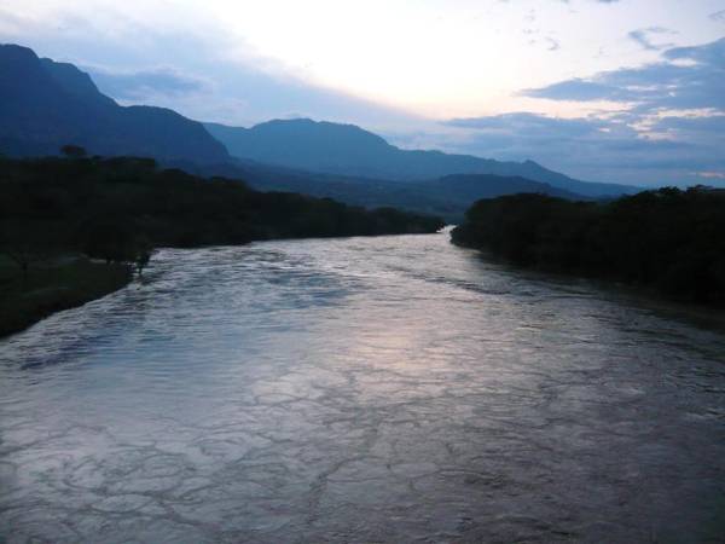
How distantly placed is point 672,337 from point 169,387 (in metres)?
22.3

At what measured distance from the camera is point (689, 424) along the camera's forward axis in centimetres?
1741

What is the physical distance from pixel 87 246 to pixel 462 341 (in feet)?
114

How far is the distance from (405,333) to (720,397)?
1339 centimetres

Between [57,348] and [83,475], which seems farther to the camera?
[57,348]

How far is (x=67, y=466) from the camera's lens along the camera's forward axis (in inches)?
547

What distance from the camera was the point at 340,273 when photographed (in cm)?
5503

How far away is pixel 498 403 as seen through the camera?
19000 millimetres

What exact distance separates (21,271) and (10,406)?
29.8 meters

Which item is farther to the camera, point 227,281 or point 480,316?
point 227,281

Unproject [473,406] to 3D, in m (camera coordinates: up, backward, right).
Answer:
(-3.80, -18.62, 3.12)

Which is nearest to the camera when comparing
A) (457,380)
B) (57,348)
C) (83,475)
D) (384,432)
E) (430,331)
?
(83,475)

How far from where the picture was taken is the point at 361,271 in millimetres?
57344

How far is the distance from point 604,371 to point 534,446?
8.81 metres

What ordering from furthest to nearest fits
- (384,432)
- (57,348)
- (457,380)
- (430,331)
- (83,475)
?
(430,331), (57,348), (457,380), (384,432), (83,475)

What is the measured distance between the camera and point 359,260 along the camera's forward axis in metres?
68.8

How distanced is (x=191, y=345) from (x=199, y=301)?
39.7 feet

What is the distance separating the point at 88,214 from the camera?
78312 millimetres

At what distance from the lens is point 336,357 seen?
81.7ft

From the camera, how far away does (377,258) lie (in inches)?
2854

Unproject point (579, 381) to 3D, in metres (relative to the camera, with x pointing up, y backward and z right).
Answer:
(-3.59, -21.70, 7.12)

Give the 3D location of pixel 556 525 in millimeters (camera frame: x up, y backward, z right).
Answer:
(-4451, -11617, 3410)

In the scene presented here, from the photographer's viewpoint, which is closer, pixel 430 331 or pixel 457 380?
pixel 457 380
